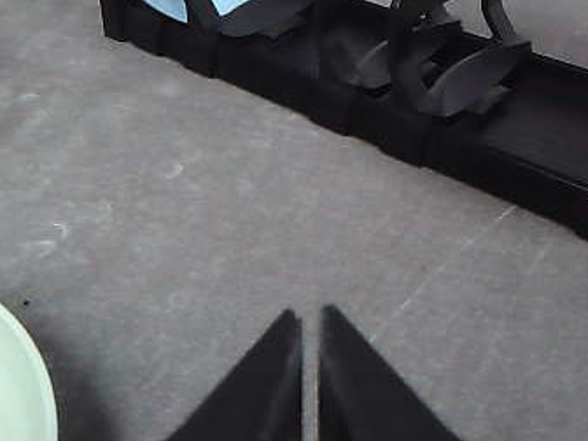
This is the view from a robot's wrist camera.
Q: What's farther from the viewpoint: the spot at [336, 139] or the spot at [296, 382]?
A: spot at [336, 139]
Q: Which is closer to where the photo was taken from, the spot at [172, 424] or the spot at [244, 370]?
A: spot at [244, 370]
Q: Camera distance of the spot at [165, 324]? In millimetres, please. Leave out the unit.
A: 295
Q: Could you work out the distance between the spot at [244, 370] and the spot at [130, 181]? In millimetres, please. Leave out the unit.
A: 274
